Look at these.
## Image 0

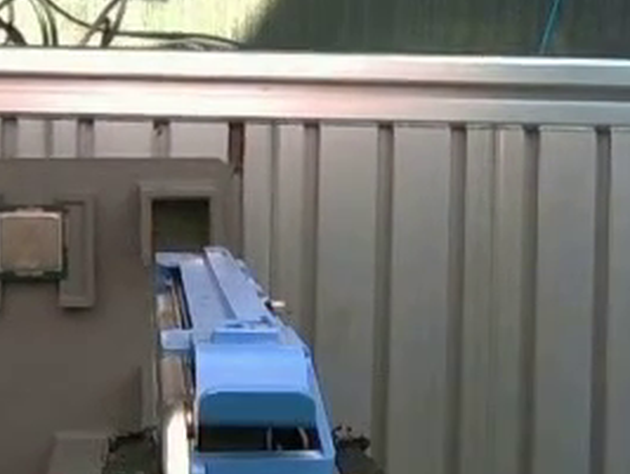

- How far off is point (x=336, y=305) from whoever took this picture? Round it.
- Roughly 51 centimeters.
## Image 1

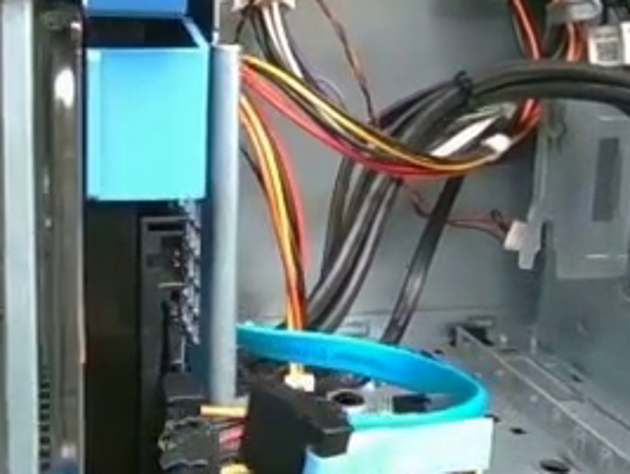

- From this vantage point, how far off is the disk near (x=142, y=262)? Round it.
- Roughly 17 centimeters.
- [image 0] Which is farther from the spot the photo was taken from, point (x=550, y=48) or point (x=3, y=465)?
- Point (x=550, y=48).
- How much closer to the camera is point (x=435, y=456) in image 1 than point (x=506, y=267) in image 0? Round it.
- 35 centimeters.
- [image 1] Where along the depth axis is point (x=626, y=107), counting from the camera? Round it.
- Roughly 26 centimeters.
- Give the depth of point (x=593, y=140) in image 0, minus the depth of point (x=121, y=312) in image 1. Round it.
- 35 centimeters.
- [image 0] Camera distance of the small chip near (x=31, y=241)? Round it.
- Roughly 45 centimeters.
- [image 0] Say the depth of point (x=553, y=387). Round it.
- Roughly 53 centimeters.
